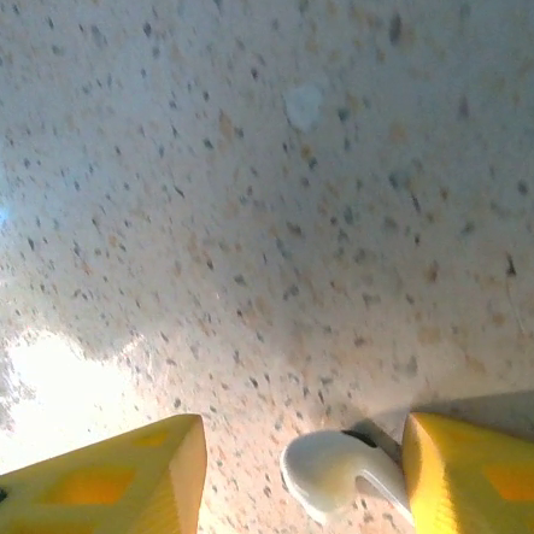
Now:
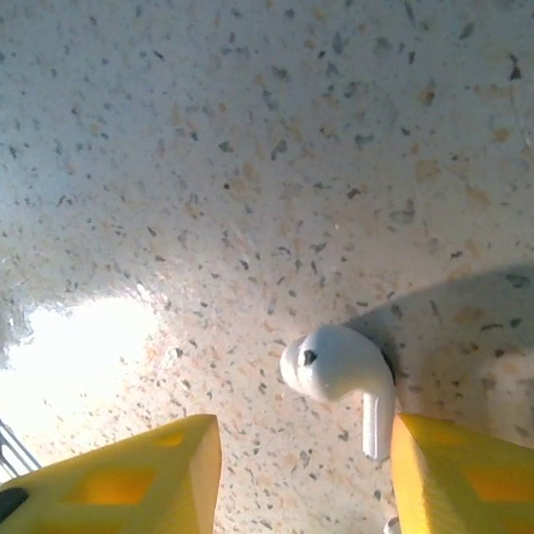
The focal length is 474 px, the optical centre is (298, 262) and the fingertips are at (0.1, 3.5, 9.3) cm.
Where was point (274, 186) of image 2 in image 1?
[285, 321]
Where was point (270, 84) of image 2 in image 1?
[284, 236]
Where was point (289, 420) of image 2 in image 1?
[293, 524]
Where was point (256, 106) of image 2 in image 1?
[270, 251]
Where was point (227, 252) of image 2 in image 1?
[237, 369]
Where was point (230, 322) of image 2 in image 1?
[238, 429]
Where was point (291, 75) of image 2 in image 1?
[304, 232]
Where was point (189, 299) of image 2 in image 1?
[199, 402]
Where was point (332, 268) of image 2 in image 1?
[338, 400]
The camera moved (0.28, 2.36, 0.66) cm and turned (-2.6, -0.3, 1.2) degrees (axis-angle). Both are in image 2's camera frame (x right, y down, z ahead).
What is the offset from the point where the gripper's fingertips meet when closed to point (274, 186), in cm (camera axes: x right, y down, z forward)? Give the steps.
In image 1: (285, 321)
Lens distortion: small
Without the rotation = (285, 321) rotated by (2.6, 0.3, -1.2) degrees = (289, 299)
Disparity in y = 299 - 186 = 113 px
Pixels from centre = 299 - 262 = 37 px
Depth = (focal length * move down - pixels from centre * move ahead) / disparity = (474 * 2.36 - 37 * 0.66) / 113 = (1118.64 - 24.42) / 113 = 1094.22 / 113 = 9.7 cm
Right of the camera = (x - centre x) * depth / focal length = (274 - 298) * 9.7 / 474 = -0.5 cm
Down from the camera = (y - centre y) * depth / focal length = (186 - 262) * 9.7 / 474 = -1.6 cm
From the fingertips = (right, down, depth) - fingertips = (-0.5, -1.6, 9.7) - (0.1, 3.5, 9.3) = (-0.6, -5.1, 0.4) cm
Is that point where the fingertips would close? no
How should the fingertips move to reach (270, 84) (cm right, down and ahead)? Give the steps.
In image 1: (284, 236)
Lens distortion: small
Without the rotation = (284, 236) rotated by (2.6, 0.3, -1.2) degrees = (286, 215)
Disparity in y = 215 - 84 = 131 px
Pixels from centre = 215 - 262 = -47 px
Depth = (focal length * move down - pixels from centre * move ahead) / disparity = (474 * 2.36 - (-47) * 0.66) / 131 = (1118.64 - (-31.02)) / 131 = 1149.66 / 131 = 8.8 cm
Right of the camera = (x - centre x) * depth / focal length = (270 - 298) * 8.8 / 474 = -0.5 cm
Down from the camera = (y - centre y) * depth / focal length = (84 - 262) * 8.8 / 474 = -3.3 cm
From the fingertips = (right, down, depth) - fingertips = (-0.5, -3.3, 8.8) - (0.1, 3.5, 9.3) = (-0.6, -6.8, -0.5) cm
Is that point where the fingertips would close? no
